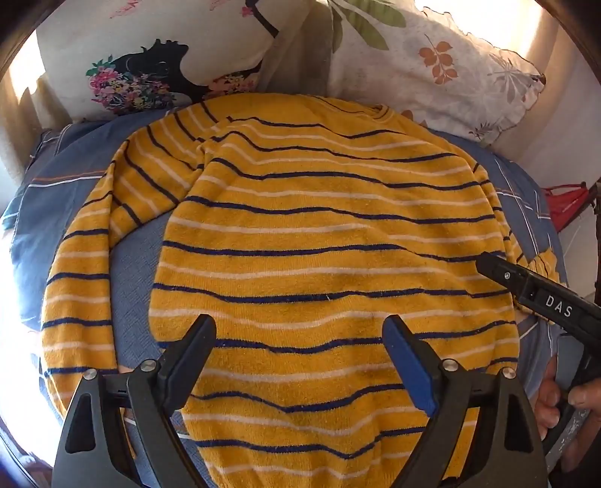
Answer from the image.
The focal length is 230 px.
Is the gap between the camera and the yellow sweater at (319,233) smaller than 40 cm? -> Yes
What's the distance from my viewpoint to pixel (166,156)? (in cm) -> 19.2
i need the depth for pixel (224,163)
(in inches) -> 7.1
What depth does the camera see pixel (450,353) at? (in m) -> 0.143
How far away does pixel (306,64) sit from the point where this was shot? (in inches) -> 10.4
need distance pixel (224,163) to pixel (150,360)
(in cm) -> 16.2
